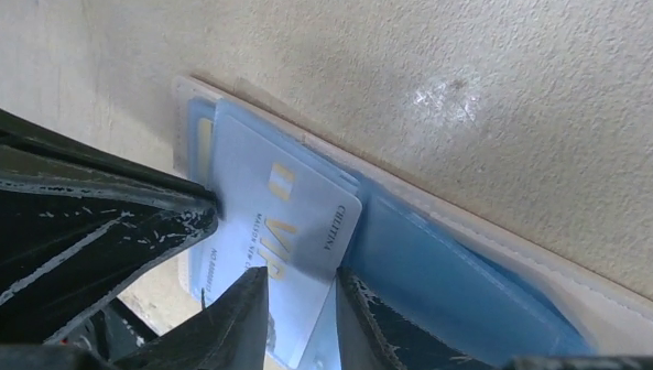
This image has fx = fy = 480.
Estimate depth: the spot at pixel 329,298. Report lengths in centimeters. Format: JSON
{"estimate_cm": 15.5}
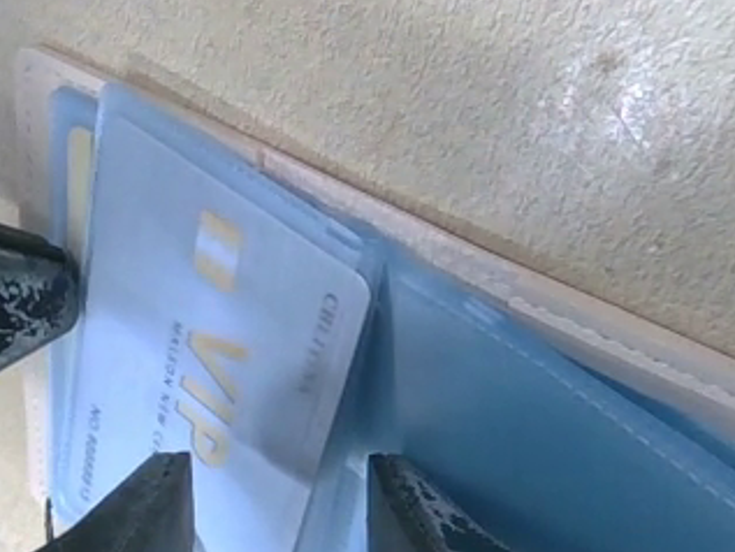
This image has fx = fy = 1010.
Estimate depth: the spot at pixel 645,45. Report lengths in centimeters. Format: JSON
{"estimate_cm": 10.6}
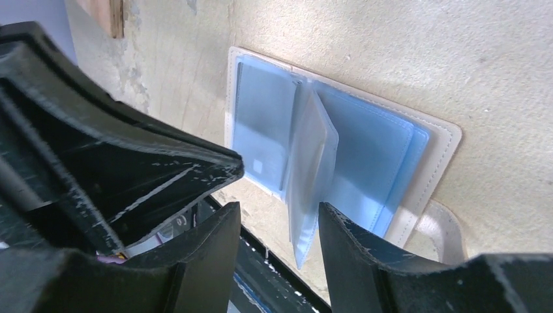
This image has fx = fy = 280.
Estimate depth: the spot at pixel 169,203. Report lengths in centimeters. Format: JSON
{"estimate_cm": 16.1}
